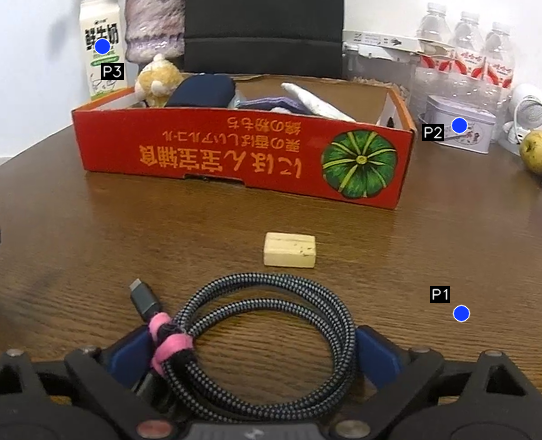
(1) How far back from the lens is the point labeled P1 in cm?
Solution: 17.4 centimetres
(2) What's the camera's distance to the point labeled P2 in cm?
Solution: 42.3 centimetres
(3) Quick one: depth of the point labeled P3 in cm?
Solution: 46.9 centimetres
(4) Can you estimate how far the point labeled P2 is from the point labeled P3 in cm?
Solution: 57.8 centimetres
